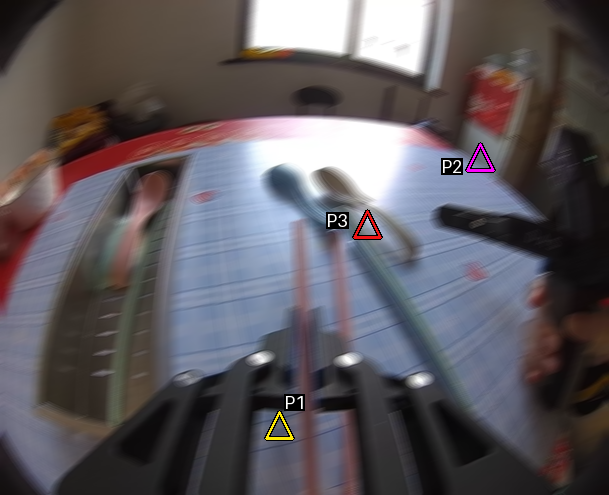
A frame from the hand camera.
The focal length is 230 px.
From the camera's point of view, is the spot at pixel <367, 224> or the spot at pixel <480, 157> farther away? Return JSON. {"result": "spot at pixel <480, 157>"}
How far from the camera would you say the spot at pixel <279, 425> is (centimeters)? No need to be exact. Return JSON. {"result_cm": 10}
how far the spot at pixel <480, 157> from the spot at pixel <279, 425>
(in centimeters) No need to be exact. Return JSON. {"result_cm": 202}
